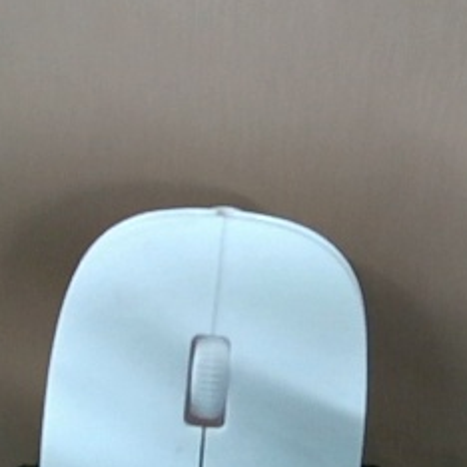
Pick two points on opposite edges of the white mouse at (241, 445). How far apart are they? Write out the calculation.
Actual size ≈ 5.6 cm
Endpoints: (42, 445), (362, 445)
Apparent size = 362 - 42 = 320 px
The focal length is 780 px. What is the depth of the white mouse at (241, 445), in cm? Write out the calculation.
Depth = focal length * actual size / apparent size = 780 * 5.6 / 320 = 13.7 cm
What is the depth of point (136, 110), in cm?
14.9
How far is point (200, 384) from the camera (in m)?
0.13
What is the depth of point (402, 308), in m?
0.16
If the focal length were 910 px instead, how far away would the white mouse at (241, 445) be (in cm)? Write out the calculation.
Depth = focal length * actual size / apparent size = 910 * 5.6 / 320 = 15.9 cm
